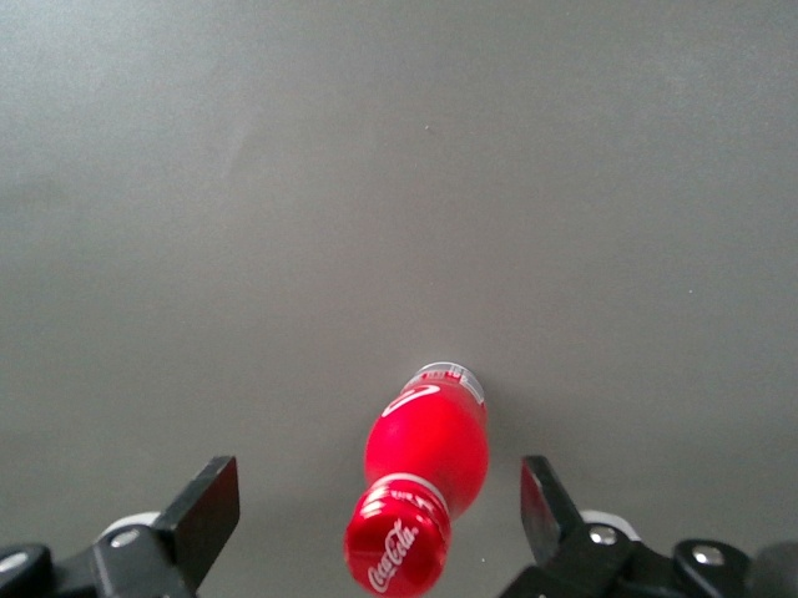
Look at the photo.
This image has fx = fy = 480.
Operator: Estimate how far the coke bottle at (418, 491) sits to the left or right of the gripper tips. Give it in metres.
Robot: 0.013 m right.
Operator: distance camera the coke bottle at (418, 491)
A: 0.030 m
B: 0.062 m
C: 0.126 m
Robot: C
